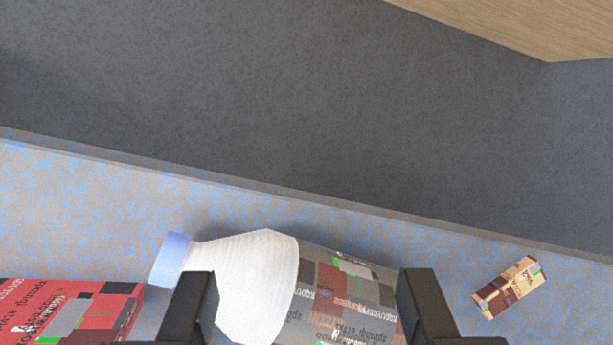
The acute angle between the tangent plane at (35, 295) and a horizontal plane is 90°.
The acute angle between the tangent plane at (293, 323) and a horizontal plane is 4°.
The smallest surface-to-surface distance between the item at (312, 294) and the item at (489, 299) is 6 cm.
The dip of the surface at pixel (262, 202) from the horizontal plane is 0°.
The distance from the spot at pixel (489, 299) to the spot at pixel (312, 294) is 17 cm.
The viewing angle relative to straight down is 18°.
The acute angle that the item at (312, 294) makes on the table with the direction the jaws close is 24°.
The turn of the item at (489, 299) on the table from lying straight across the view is 34°.
